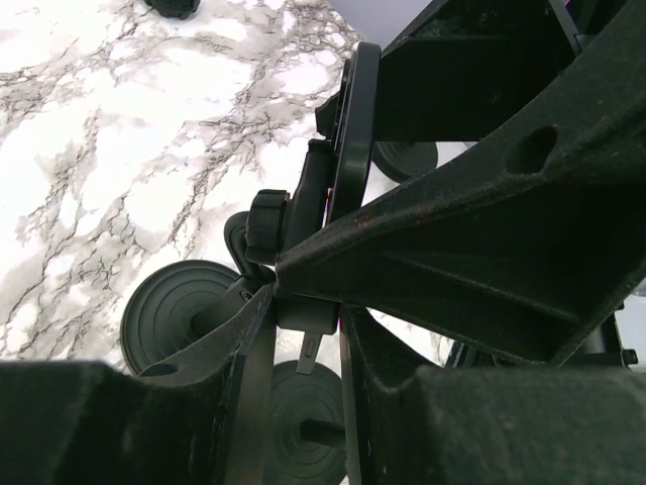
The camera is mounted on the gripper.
Q1. How far away from the viewer does the surface at (254, 369) sit?
A) 0.233 m B) 0.107 m
A1. B

Q2. If I drew a straight line from the surface at (398, 370) to the surface at (368, 30), how long would it be?
A) 0.590 m B) 0.917 m
A2. A

Q3. Is the distance from the camera to the surface at (349, 247) smaller than the distance from the camera to the surface at (398, 370)?
A) Yes B) No
A3. B

Q4. Calculate the distance from the surface at (46, 68) to the surface at (349, 247).
A) 0.614 m B) 0.367 m
A4. B

